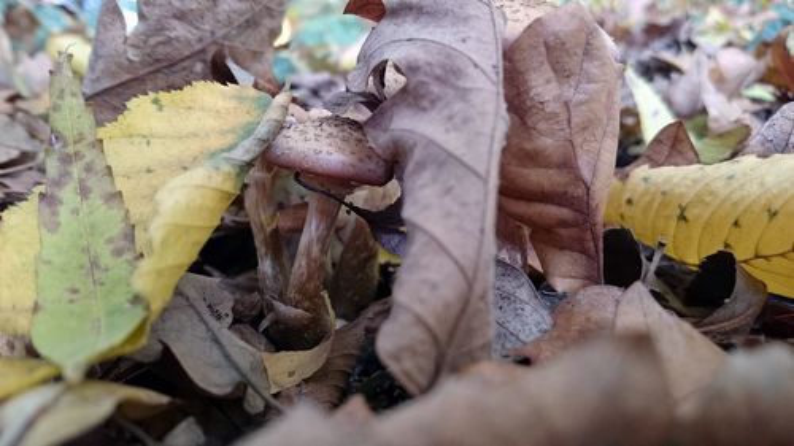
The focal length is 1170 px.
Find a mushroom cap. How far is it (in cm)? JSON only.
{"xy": [329, 151], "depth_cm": 34.6}
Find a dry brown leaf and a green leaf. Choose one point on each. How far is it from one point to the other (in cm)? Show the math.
Dry brown leaf: at (562, 142), depth: about 36.1 cm
Green leaf: at (80, 242), depth: about 32.0 cm
Gap in the image plane: about 14.1 cm
Depth gap = 36.1 - 32.0 = 4.1 cm
Total distance = sqrt(gap in the image plane^2 + depth gap^2) = sqrt(14.1^2 + 4.1^2) = 14.7 cm
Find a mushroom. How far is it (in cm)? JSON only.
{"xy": [326, 178], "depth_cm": 36.3}
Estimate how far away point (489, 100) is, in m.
0.32
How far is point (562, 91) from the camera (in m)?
0.36
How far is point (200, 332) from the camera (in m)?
0.33
